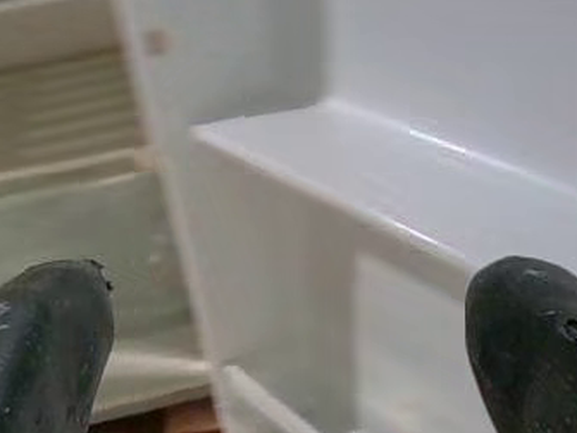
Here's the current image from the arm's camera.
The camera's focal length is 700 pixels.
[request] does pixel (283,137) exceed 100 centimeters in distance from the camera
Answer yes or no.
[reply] no
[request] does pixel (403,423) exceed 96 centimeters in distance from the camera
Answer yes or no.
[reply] no
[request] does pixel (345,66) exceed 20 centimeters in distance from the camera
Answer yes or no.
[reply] yes
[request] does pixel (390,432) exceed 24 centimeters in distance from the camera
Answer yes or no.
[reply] yes
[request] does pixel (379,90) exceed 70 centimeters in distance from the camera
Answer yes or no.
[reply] no
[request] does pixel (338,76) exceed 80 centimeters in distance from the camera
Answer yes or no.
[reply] no
